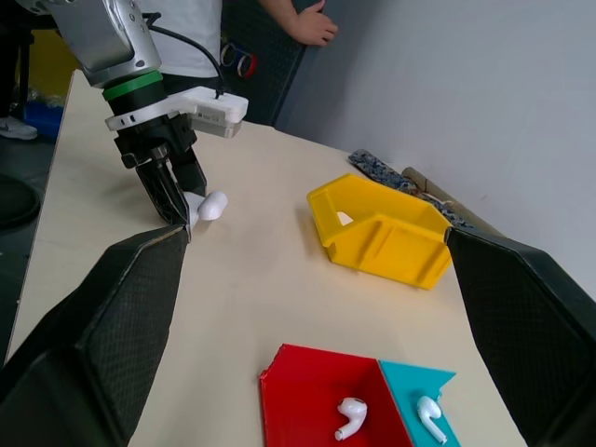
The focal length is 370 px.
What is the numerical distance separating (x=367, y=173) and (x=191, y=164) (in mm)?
564

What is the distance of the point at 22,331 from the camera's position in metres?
0.214

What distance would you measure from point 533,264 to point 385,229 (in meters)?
0.345

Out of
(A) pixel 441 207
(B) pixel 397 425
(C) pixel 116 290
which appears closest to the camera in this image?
(C) pixel 116 290

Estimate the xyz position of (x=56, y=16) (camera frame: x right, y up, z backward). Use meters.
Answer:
(-0.175, 0.149, -0.270)

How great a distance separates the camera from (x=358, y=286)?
0.420 m

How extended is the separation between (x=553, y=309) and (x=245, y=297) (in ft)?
0.915

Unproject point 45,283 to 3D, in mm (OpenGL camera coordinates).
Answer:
(-170, -44, -250)

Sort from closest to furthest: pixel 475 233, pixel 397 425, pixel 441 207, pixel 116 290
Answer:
pixel 116 290
pixel 475 233
pixel 397 425
pixel 441 207

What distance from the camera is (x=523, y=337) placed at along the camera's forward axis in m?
0.068

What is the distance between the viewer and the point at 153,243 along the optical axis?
0.078 meters

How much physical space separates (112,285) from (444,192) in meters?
0.931

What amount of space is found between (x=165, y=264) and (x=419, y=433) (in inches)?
10.20

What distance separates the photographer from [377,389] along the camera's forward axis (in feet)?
0.827

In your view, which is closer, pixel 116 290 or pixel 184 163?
pixel 116 290

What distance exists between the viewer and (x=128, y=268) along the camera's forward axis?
67 millimetres

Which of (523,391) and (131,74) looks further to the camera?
(131,74)

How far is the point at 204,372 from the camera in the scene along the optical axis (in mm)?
240

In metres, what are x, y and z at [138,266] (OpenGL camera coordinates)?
(-0.030, -0.009, -0.070)

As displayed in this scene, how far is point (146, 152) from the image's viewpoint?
0.314m

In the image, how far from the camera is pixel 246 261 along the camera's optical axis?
36.9cm

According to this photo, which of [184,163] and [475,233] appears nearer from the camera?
[475,233]

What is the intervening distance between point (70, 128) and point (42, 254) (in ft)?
0.810
